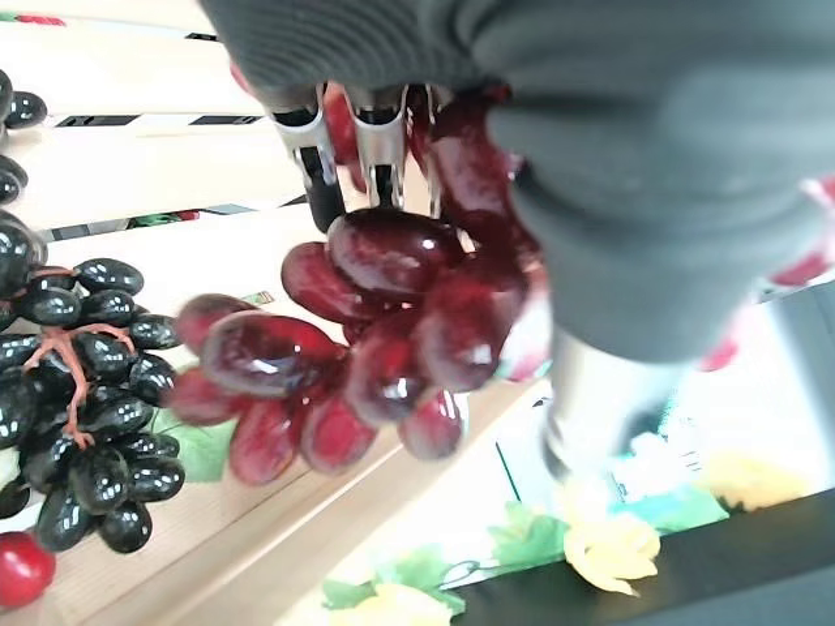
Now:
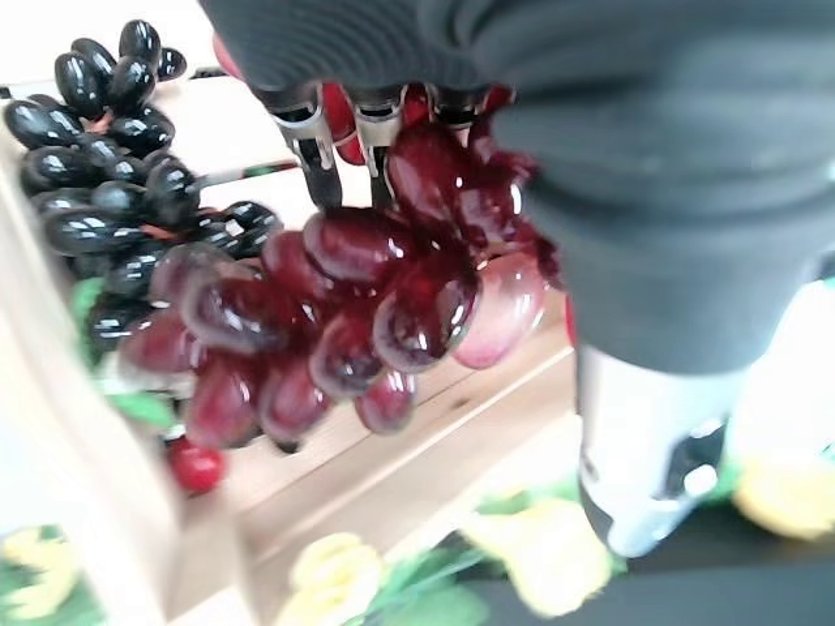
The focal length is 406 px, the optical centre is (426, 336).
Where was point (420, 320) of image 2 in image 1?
moved
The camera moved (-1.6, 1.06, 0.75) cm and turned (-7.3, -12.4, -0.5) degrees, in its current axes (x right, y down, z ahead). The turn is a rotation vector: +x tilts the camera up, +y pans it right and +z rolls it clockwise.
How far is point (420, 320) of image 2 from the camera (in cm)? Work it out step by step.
In image 1: it moved, so can't triangulate
Depth by eye ≈ 7.8 cm
